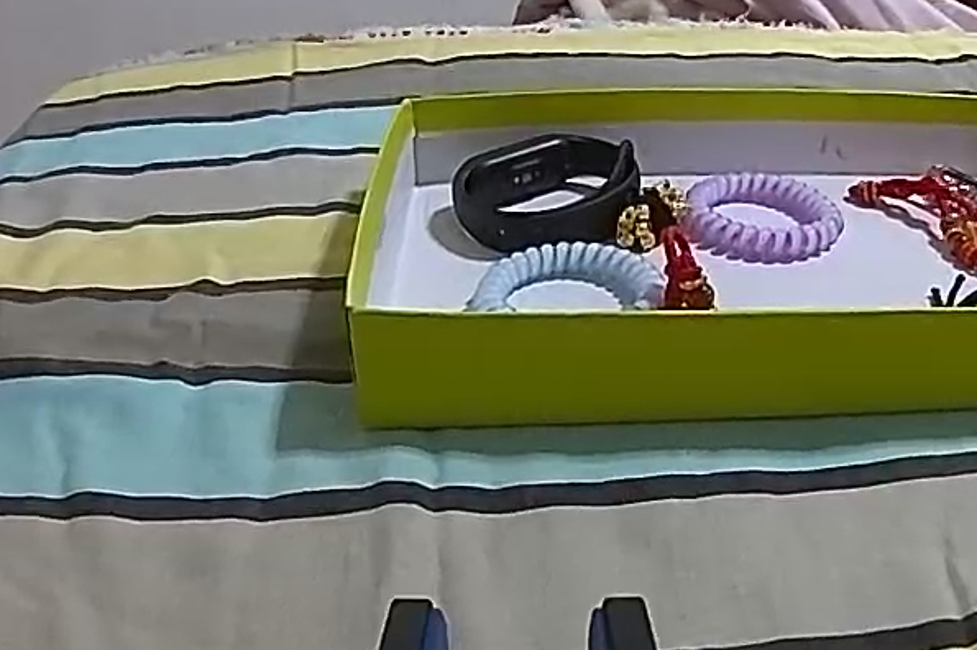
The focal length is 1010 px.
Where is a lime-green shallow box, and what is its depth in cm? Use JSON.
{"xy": [844, 334], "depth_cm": 23.4}
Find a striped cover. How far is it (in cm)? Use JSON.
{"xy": [68, 519], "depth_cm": 22.5}
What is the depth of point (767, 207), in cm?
34.2
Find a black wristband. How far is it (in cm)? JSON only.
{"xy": [498, 186], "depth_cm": 34.2}
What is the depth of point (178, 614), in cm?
20.2
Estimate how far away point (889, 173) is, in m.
0.370
